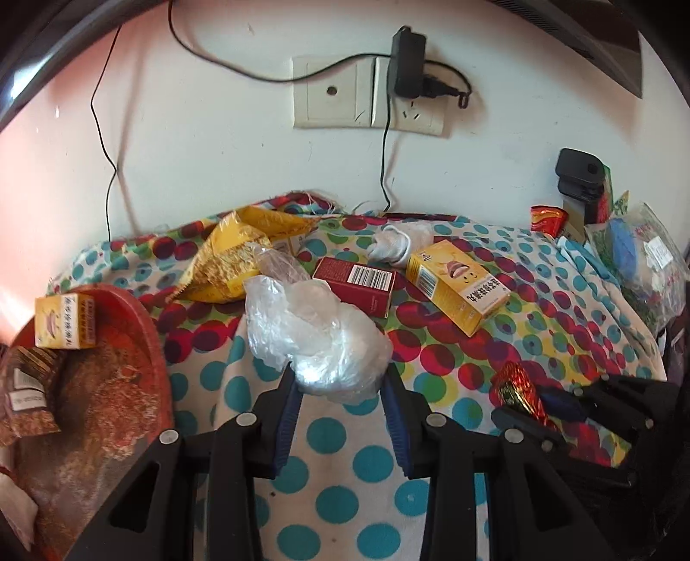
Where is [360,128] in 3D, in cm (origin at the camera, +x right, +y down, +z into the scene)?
(2.2, -18.5, 24.8)

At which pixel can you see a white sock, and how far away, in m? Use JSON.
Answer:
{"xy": [399, 244], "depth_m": 0.232}

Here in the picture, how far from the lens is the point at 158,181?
26.1 cm

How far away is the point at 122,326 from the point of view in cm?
18.8

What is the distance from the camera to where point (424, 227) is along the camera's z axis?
0.804 feet

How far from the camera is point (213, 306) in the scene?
216mm

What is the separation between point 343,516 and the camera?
11.1 cm

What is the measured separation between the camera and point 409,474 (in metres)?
0.066

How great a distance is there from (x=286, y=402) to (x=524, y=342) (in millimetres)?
213

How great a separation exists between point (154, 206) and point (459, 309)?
38.7 centimetres

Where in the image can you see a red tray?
[142,341]

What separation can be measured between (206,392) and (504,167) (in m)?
0.418

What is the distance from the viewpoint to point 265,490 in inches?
4.70

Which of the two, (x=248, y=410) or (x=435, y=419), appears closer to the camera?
(x=435, y=419)

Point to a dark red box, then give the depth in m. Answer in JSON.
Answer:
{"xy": [356, 287], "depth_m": 0.198}

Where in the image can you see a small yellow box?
[63,322]

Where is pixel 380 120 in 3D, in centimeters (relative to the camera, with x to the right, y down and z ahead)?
(4.3, -18.9, 23.6)

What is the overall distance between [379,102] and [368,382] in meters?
0.268

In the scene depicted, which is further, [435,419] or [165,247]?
[165,247]

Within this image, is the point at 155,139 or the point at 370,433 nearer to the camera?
the point at 370,433

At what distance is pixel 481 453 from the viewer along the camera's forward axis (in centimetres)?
6.3

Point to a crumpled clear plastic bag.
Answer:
[317,339]

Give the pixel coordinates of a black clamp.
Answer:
(578, 173)
